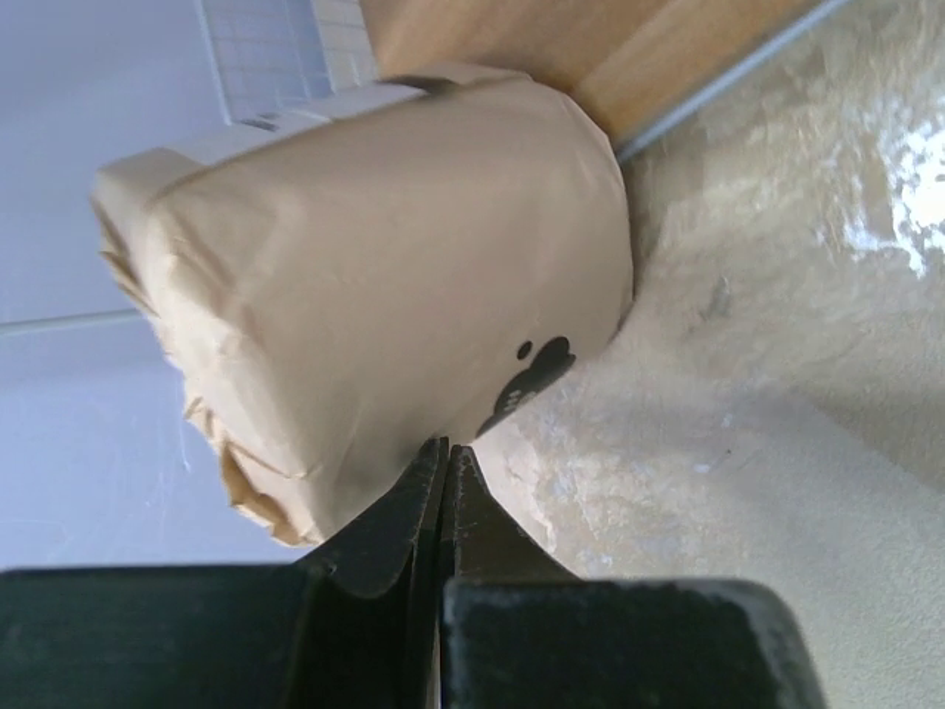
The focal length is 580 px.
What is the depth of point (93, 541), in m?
0.282
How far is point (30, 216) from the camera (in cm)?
28.2
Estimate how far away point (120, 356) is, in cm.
30.0
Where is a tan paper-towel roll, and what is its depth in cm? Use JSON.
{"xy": [365, 269], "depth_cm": 12.0}
